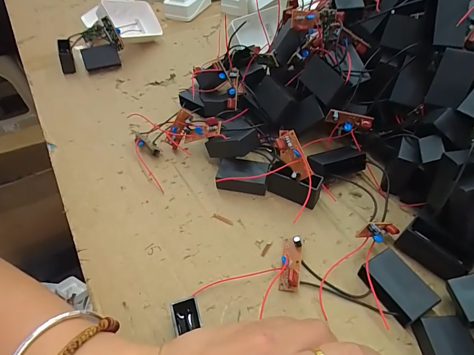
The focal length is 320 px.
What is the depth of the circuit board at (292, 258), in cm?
25.2
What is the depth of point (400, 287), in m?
0.223
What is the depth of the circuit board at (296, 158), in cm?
28.6
